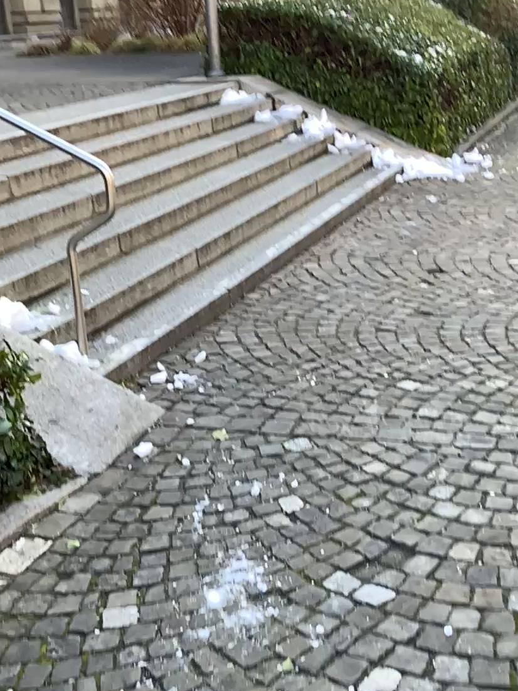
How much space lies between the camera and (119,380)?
457cm

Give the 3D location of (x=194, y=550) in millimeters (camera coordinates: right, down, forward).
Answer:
(-200, 646, 3177)

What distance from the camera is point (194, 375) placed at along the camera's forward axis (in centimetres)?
461

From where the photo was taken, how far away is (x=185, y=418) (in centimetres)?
420

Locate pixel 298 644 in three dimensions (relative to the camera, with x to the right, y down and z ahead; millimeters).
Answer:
(105, 789, 2647)

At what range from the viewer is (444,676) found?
2.47m

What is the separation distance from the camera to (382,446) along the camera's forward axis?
3.79 meters

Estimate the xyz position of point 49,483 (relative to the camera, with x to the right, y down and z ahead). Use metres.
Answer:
(-0.75, 0.50, 3.64)

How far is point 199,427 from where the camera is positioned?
4.11m

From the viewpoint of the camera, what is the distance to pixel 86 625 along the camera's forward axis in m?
2.84

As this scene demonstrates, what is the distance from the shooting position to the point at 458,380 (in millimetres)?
4359

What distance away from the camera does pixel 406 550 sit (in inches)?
120
